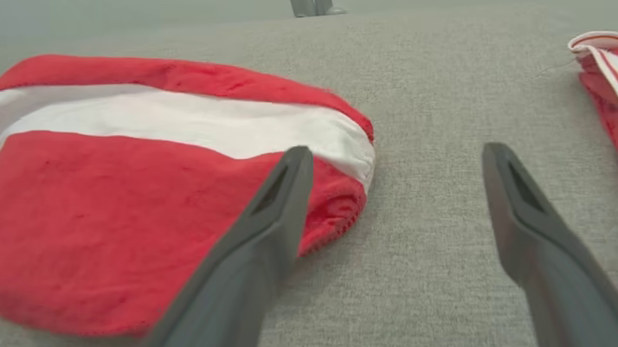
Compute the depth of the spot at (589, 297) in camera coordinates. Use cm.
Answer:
6.3 centimetres
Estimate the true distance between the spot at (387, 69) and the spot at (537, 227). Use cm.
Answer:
23.9 centimetres
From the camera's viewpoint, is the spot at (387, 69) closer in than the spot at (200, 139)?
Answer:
Nope
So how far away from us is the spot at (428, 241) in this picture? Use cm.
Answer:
19.1 centimetres
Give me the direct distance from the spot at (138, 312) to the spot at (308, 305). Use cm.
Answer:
6.4 centimetres
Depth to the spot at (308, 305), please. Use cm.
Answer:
18.7 centimetres
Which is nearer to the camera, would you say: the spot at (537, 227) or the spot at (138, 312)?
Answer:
The spot at (537, 227)
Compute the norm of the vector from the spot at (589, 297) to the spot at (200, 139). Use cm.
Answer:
16.5 centimetres
